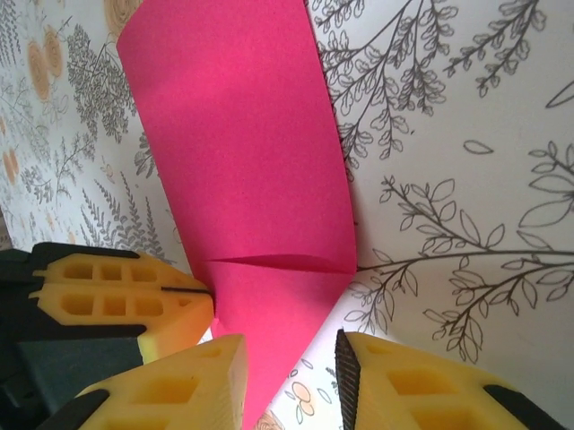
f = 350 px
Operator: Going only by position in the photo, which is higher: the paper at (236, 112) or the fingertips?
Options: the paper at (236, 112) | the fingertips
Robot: the paper at (236, 112)
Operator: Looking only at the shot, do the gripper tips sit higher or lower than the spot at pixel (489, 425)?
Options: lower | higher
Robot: higher
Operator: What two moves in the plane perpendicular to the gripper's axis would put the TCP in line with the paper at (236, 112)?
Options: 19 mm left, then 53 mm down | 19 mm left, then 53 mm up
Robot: 19 mm left, then 53 mm up
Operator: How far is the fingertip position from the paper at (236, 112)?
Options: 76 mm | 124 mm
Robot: 76 mm
